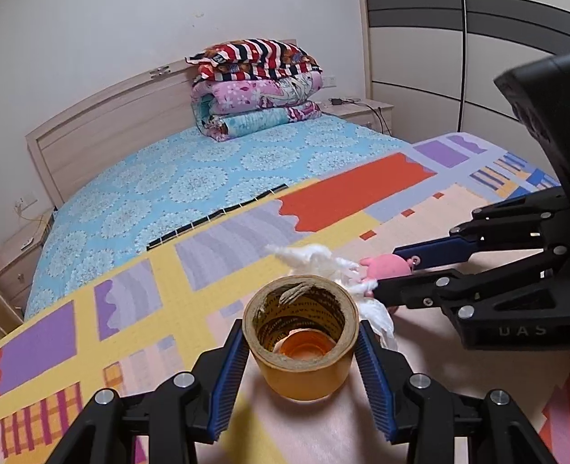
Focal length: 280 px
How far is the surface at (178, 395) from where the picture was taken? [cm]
6.7 cm.
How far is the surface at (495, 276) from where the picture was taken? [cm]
9.2 cm.
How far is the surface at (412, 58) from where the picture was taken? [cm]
154.0 cm.
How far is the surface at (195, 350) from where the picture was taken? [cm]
15.7 cm.
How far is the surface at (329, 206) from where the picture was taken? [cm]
25.2 cm.
